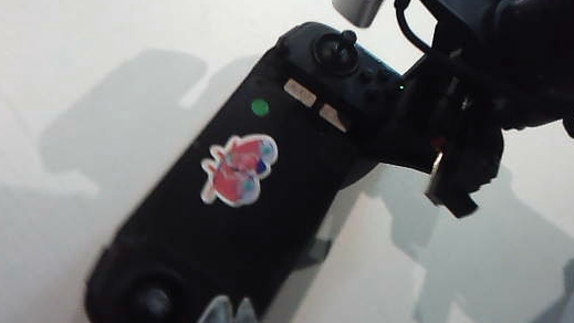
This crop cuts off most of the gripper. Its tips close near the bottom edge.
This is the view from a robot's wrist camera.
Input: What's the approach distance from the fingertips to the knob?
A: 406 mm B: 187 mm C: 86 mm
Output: C: 86 mm
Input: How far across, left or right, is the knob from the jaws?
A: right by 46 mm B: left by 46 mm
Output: B: left by 46 mm
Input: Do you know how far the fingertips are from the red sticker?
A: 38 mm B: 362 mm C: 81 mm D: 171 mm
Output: D: 171 mm
